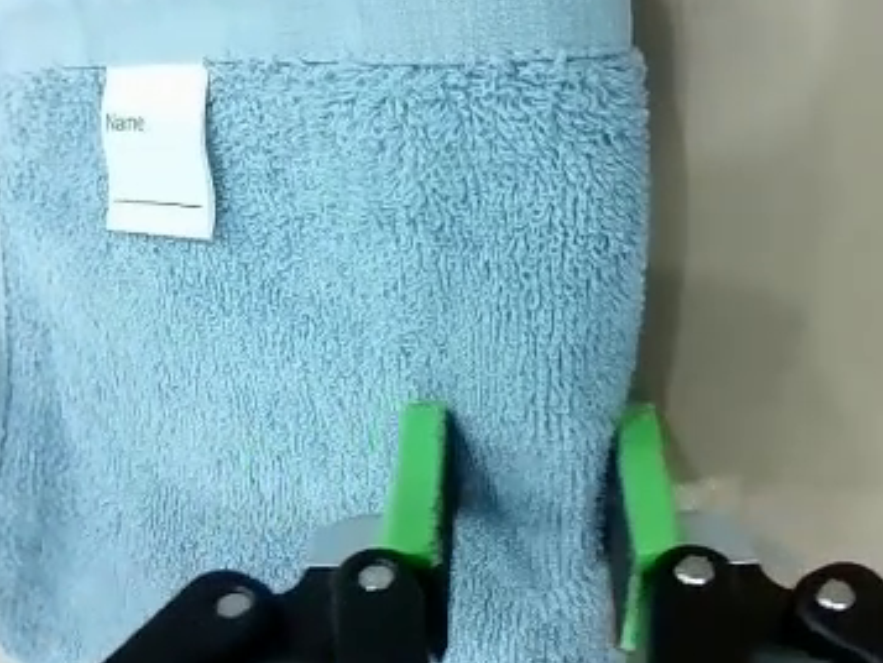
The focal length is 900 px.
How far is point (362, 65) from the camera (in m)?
0.14
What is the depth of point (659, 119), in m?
0.14
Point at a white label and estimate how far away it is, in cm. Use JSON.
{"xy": [157, 149], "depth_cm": 15.8}
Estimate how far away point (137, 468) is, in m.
0.18
